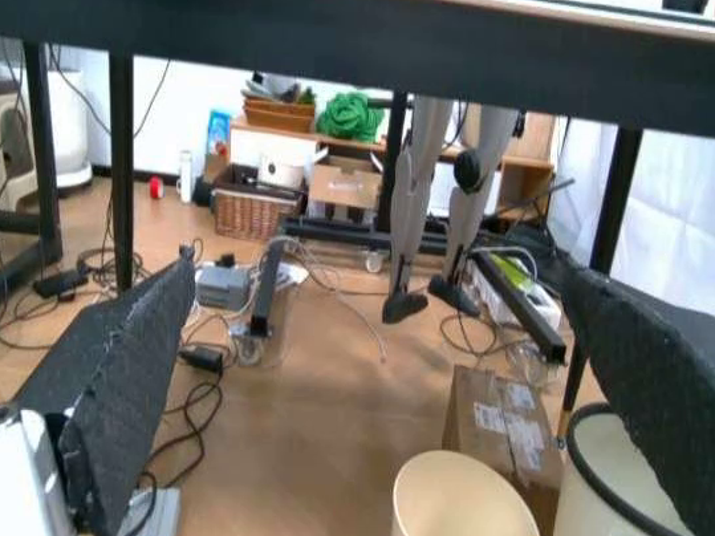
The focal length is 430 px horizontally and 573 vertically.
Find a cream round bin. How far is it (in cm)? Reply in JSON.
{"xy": [455, 506], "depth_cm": 77.6}
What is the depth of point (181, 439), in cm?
109.2
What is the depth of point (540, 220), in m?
2.398
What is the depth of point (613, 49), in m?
0.239
